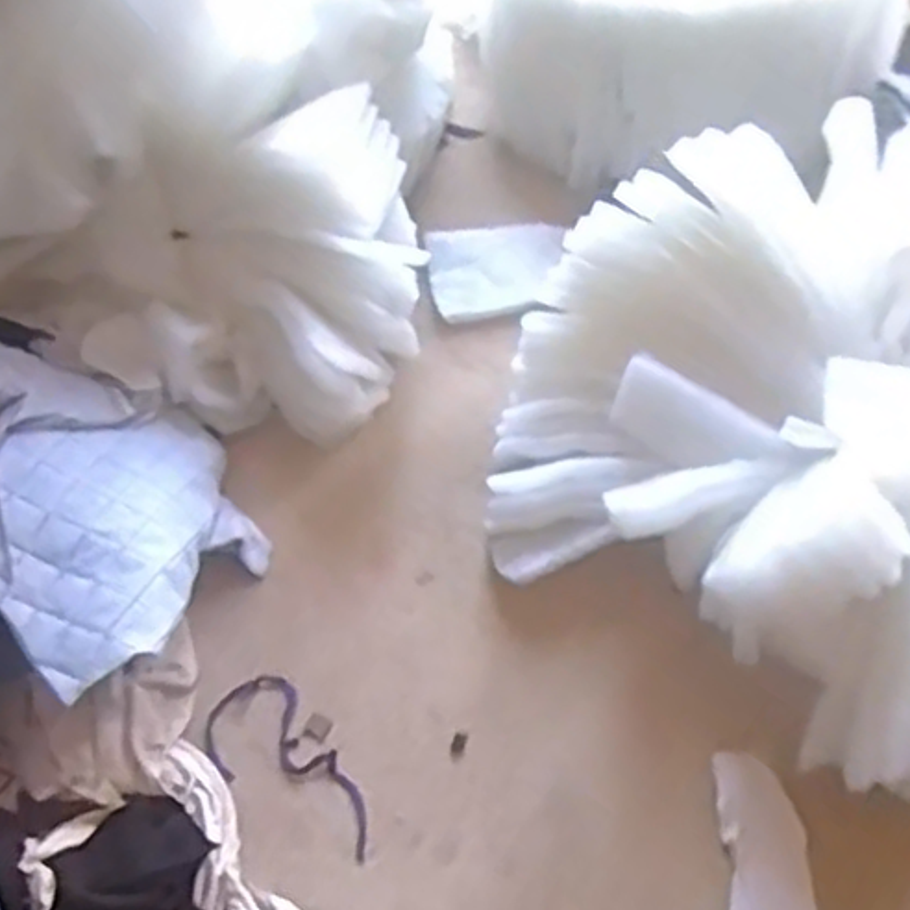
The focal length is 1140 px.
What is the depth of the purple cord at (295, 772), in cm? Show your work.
Endpoints: (217, 700), (367, 859)
Actual size ≈ 26.7 cm
Size in pixels = √((367 - 217)² + (859 - 700)²) = 219 px
Depth = focal length · actual size / size in pixels = 1140 · 26.7 / 219 = 139.0 cm
